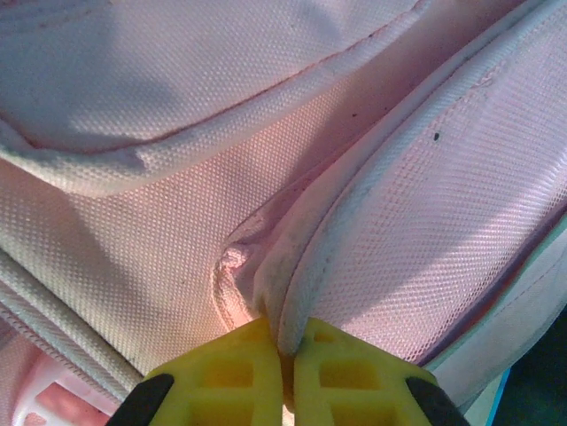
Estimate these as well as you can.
Question: Distance of pixel <251, 188> from the lens? Tell me briefly.
Answer: Looks like 10.3 centimetres.

Question: Tell me the distance between pixel <40, 169> and pixel <233, 161>. Answer in a sentence.
Answer: My estimate is 4.6 centimetres.

Question: For my depth test, please say which of pixel <160, 395> and pixel <227, 287> is the farther object. Answer in a sentence.
Answer: Pixel <227, 287> lies farther out.

Question: quick q: pixel <129, 142> farther from cam than pixel <297, 383>?
Answer: Yes

